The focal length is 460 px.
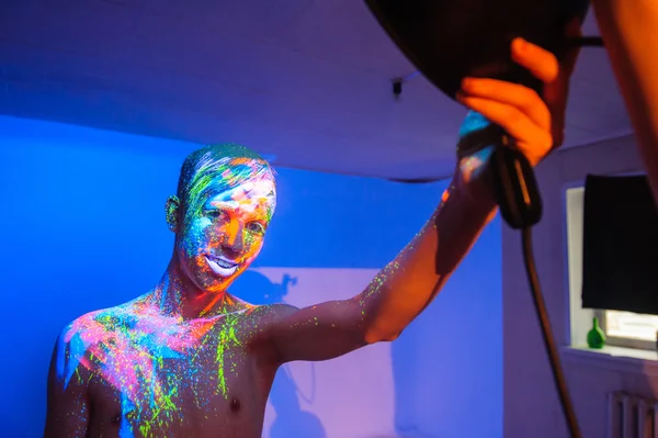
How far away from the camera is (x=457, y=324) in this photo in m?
3.86

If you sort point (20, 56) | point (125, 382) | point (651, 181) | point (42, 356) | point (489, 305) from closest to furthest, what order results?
point (651, 181), point (125, 382), point (20, 56), point (42, 356), point (489, 305)

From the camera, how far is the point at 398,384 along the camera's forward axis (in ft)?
13.0

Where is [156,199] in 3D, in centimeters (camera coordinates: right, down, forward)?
(-106, -12, 279)

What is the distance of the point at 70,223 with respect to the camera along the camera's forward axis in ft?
8.39

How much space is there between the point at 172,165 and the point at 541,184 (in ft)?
8.08

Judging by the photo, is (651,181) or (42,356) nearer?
(651,181)

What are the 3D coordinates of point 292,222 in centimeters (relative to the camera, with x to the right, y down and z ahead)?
(-27, 2, 338)

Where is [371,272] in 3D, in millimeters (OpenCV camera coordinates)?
(356, 453, 3842)

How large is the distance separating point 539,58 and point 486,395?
3.67 meters

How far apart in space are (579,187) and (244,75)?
2.23 metres

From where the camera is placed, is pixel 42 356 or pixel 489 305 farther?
pixel 489 305

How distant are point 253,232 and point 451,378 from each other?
3.26m

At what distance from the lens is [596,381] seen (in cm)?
273

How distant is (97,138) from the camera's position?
2752 mm

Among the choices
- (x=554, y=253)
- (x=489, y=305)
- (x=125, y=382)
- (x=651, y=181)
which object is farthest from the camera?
(x=489, y=305)

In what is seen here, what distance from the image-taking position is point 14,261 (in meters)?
2.41

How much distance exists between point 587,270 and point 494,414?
144cm

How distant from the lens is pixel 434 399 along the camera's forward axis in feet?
13.1

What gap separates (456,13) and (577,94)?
204 centimetres

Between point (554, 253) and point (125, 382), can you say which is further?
point (554, 253)

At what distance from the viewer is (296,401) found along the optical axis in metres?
3.35

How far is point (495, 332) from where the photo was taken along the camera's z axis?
3473 millimetres
